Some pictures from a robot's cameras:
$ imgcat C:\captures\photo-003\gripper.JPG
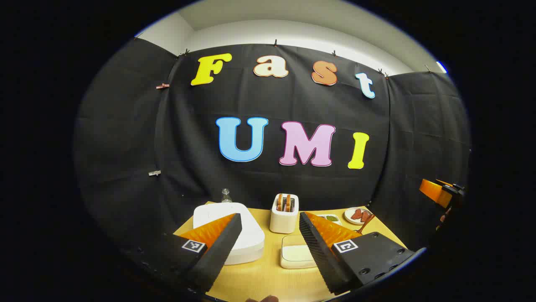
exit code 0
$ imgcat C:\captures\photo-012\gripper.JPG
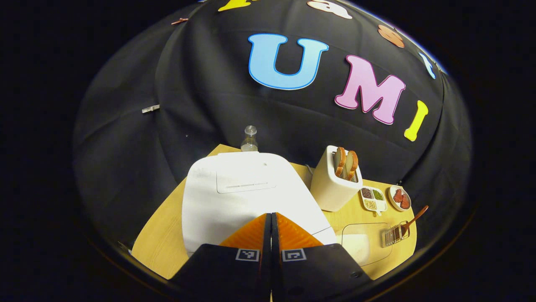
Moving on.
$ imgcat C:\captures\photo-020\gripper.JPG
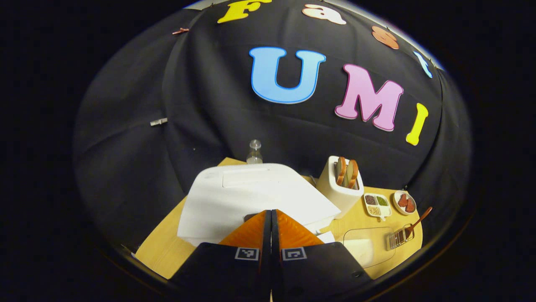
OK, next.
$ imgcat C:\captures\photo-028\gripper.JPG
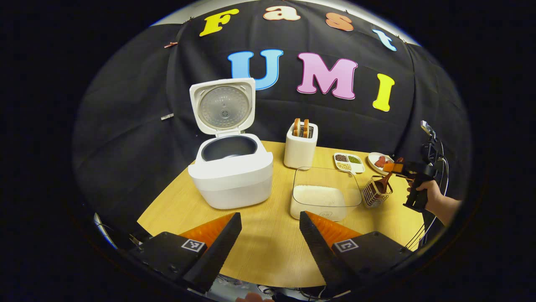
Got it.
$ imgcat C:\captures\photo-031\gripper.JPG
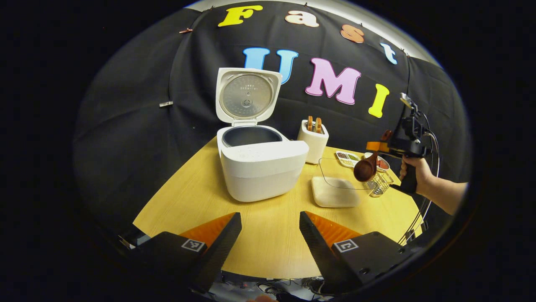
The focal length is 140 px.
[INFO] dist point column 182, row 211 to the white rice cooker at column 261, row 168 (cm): 27.8
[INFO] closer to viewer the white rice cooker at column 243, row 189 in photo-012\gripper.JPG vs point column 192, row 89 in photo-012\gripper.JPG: white rice cooker at column 243, row 189 in photo-012\gripper.JPG
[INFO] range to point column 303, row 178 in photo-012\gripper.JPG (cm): 54.3
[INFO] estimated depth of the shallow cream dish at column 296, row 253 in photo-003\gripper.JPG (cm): 38.5
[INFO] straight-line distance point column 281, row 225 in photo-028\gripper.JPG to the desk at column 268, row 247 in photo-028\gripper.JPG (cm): 8.8
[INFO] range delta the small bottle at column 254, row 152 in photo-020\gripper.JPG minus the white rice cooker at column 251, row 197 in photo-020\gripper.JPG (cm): 25.8
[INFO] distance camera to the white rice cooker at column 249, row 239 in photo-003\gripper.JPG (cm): 32.0
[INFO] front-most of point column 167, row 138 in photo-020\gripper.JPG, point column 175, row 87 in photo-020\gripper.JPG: point column 175, row 87 in photo-020\gripper.JPG
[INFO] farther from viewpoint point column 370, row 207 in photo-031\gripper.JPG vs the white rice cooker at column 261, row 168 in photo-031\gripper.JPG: point column 370, row 207 in photo-031\gripper.JPG
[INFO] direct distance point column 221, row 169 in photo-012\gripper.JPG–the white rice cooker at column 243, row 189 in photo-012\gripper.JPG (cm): 7.3
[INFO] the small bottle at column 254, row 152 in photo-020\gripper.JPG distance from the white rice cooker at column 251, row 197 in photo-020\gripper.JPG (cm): 27.5
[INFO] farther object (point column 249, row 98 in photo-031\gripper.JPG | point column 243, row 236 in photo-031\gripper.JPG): point column 249, row 98 in photo-031\gripper.JPG
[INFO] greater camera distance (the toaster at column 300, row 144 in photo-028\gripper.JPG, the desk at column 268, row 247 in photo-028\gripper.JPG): toaster
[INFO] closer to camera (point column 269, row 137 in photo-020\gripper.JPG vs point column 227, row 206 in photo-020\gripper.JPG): point column 227, row 206 in photo-020\gripper.JPG
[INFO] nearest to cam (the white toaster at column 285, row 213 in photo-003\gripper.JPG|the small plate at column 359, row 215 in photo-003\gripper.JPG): white toaster
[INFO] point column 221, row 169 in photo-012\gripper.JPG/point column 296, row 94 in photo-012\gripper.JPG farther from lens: point column 296, row 94 in photo-012\gripper.JPG
